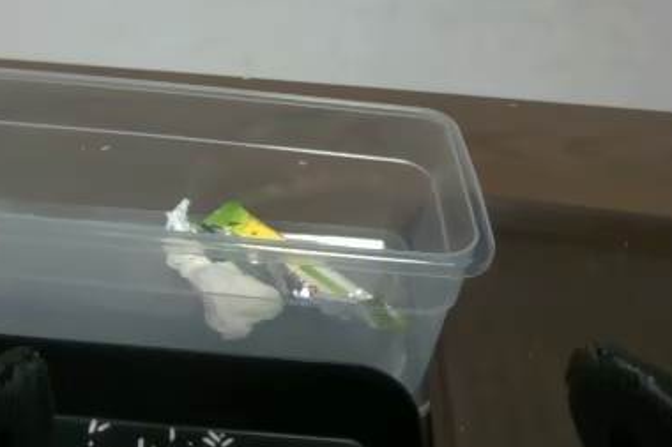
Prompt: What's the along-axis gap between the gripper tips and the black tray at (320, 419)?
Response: 11.3 centimeters

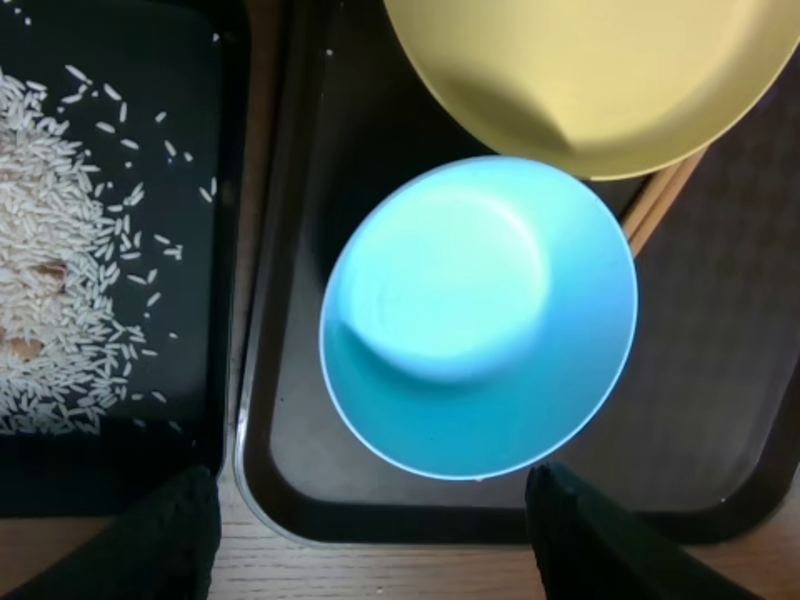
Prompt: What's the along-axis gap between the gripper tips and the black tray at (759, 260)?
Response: 17.8 centimeters

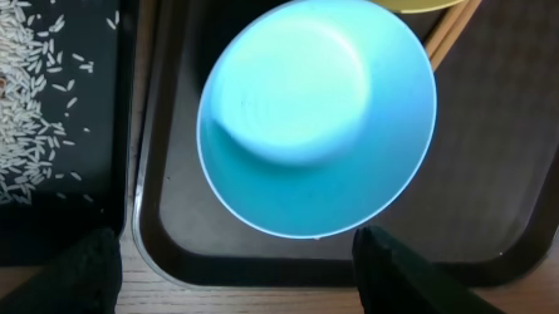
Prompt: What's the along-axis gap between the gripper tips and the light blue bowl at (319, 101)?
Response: 14.4 centimeters

